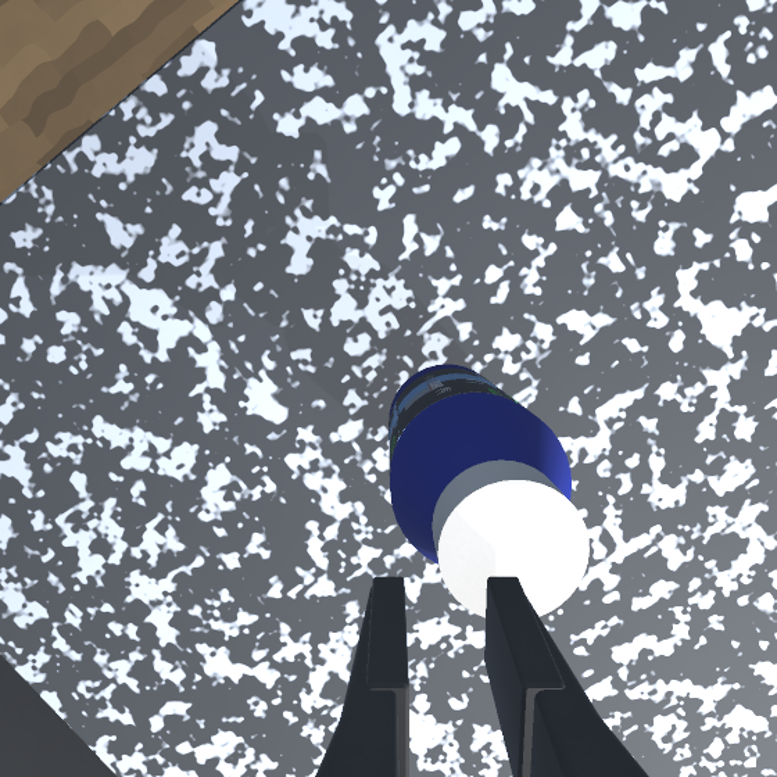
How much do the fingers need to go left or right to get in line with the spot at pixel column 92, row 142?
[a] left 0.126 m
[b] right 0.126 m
a
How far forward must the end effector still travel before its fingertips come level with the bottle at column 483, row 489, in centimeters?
0.6 cm.
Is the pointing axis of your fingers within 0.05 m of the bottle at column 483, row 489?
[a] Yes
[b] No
a
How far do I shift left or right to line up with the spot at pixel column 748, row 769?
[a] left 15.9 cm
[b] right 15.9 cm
b
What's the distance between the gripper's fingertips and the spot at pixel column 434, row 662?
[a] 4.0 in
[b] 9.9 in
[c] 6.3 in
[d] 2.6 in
c
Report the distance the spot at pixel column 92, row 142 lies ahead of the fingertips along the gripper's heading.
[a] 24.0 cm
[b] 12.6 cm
b
